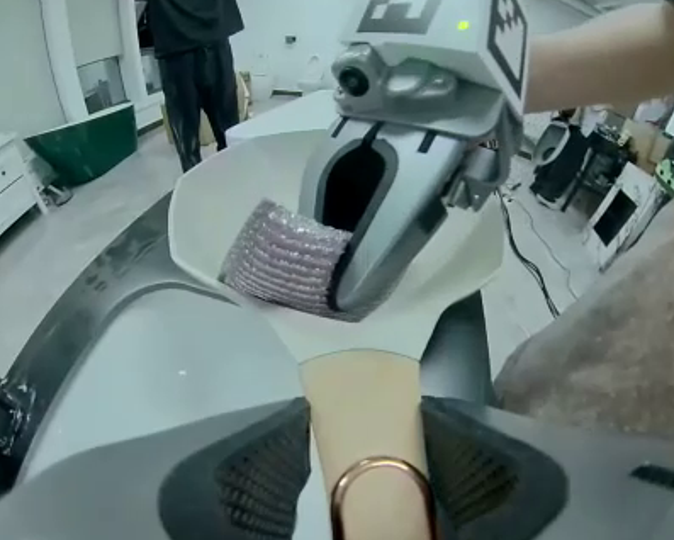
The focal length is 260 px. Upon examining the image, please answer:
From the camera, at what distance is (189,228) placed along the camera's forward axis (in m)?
0.202

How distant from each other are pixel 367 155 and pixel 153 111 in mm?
4335

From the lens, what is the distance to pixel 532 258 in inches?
59.26

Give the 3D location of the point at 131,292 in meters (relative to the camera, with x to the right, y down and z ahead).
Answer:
(-0.240, 0.026, 0.260)

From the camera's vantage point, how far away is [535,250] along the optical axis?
1571 millimetres

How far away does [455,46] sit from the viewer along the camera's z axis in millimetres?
72

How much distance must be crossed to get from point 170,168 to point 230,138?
1459 mm

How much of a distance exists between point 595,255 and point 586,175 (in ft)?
2.923

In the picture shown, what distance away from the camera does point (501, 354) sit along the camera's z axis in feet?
3.465

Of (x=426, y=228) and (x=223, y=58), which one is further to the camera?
(x=223, y=58)

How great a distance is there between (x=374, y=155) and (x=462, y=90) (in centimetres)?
5.7

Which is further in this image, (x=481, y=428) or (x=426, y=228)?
(x=426, y=228)

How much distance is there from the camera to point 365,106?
0.129 m

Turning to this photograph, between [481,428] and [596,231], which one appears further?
[596,231]

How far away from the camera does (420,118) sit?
0.109 meters

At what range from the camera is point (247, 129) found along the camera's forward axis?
3.769 ft

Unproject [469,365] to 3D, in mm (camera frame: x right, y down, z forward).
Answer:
(125, 92, 215)

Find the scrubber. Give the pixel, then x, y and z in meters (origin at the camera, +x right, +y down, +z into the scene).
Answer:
(284, 253), at (-0.022, -0.007, 0.108)
